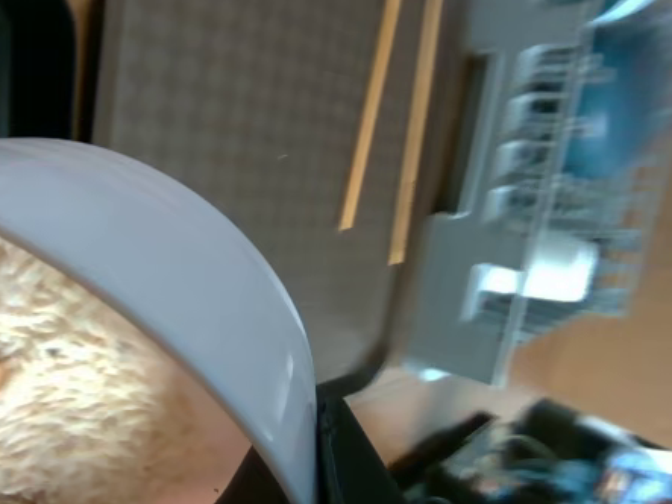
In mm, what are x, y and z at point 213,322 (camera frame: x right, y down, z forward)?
(-19, 11, 73)

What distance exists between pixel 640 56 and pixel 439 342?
1.210ft

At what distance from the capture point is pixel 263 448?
6.6 cm

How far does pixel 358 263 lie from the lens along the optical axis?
0.414 meters

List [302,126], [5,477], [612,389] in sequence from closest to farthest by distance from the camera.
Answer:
[5,477] < [302,126] < [612,389]

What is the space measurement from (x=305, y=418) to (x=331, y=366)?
0.346 m

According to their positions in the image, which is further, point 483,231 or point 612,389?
point 612,389

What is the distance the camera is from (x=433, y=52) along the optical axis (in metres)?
0.419

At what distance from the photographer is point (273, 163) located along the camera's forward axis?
12.47 inches

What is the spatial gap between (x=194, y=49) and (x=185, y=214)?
0.199 meters

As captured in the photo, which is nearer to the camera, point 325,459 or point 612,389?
point 325,459

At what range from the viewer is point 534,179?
1.397 ft

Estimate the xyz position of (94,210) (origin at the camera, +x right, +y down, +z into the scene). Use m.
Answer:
(-0.036, -0.006, 0.072)

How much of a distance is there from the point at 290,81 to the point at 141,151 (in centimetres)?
11.1

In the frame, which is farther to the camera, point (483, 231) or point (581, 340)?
point (581, 340)

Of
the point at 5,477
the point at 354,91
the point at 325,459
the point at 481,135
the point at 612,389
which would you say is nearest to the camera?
the point at 325,459

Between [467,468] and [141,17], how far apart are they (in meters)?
0.655

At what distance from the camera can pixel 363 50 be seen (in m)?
0.355

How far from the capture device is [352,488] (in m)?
0.063

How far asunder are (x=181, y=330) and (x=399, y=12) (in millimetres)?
369

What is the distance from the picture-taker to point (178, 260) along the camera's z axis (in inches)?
3.03

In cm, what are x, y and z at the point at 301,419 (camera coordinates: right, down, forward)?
(-0.6, 2.7, 7.9)

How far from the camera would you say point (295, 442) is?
0.072 metres
